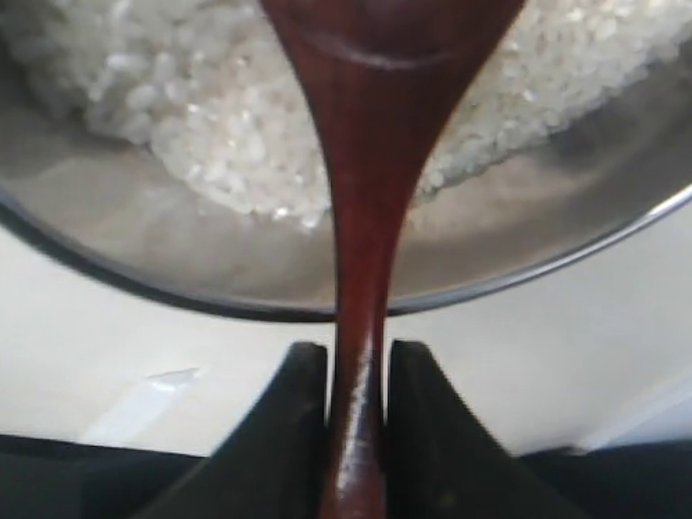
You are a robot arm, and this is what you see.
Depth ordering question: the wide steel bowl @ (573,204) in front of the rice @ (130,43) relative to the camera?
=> no
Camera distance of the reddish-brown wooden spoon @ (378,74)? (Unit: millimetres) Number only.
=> 77
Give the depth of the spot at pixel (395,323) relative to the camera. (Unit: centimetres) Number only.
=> 26.7
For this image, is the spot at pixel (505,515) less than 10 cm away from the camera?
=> yes
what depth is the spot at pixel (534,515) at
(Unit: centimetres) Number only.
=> 7.1
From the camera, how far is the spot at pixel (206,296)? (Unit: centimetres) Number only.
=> 10.4
